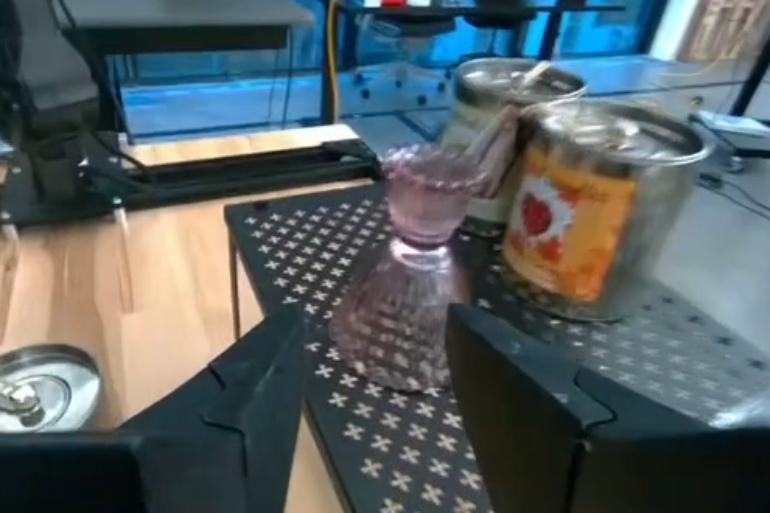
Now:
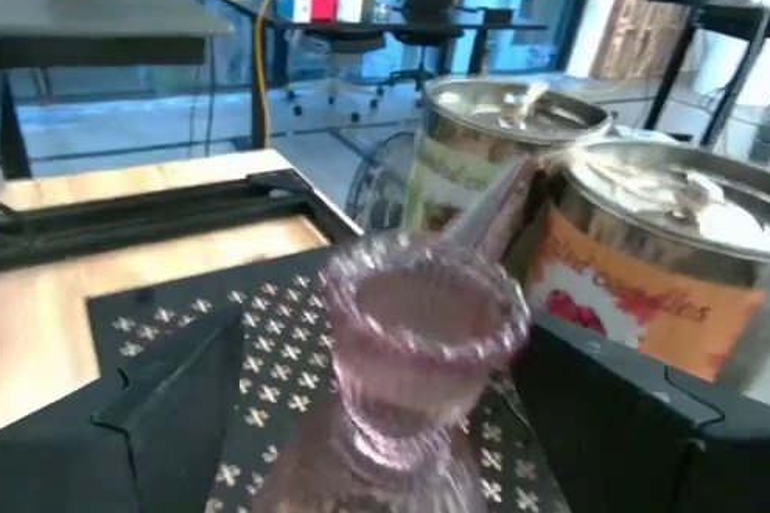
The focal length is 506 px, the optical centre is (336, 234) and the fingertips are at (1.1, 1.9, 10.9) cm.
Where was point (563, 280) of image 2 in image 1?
[530, 185]
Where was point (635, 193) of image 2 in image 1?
[580, 132]
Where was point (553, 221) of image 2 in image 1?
[530, 153]
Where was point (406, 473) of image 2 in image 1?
[425, 270]
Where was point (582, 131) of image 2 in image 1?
[564, 95]
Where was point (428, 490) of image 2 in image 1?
[435, 276]
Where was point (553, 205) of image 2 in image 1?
[530, 144]
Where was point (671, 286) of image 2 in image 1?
[586, 181]
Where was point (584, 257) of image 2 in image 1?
[542, 167]
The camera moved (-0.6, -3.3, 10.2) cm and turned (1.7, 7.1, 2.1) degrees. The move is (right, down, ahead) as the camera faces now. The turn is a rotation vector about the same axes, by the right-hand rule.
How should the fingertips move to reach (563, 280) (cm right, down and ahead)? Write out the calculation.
In image 1: (530, 185)
Lens distortion: small
Without the rotation = (530, 185) rotated by (-1.7, -7.1, -2.1) degrees = (459, 196)
Parallax in x = 459 - 563 = -104 px
Pixels from centre = 459 - 336 = 123 px
Depth = (focal length * move right - pixels from centre * move ahead) / parallax = (506 * (-0.6) - 123 * 10.2) / (-104) = (-303.6 - 1254.6) / (-104) = -1558.2 / (-104) = 15.0 cm
Right of the camera = (x - centre x) * depth / focal length = (563 - 336) * 15.0 / 506 = 6.7 cm
Down from the camera = (y - centre y) * depth / focal length = (280 - 234) * 15.0 / 506 = 1.4 cm
From the fingertips = (right, down, depth) - fingertips = (6.7, 1.4, 15.0) - (1.1, 1.9, 10.9) = (5.6, -0.5, 4.1) cm
Is that point where the fingertips would close? no
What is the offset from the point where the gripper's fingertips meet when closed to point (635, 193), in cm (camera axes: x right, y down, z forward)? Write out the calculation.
In image 1: (580, 132)
Lens distortion: small
Without the rotation = (580, 132) rotated by (-1.7, -7.1, -2.1) degrees = (502, 145)
Parallax in x = 502 - 635 = -133 px
Pixels from centre = 502 - 336 = 166 px
Depth = (focal length * move right - pixels from centre * move ahead) / parallax = (506 * (-0.6) - 166 * 10.2) / (-133) = (-303.6 - 1693.2) / (-133) = -1996.8 / (-133) = 15.0 cm
Right of the camera = (x - centre x) * depth / focal length = (635 - 336) * 15.0 / 506 = 8.9 cm
Down from the camera = (y - centre y) * depth / focal length = (193 - 234) * 15.0 / 506 = -1.2 cm
From the fingertips = (right, down, depth) - fingertips = (8.9, -1.2, 15.0) - (1.1, 1.9, 10.9) = (7.8, -3.1, 4.1) cm
Is that point where the fingertips would close? no
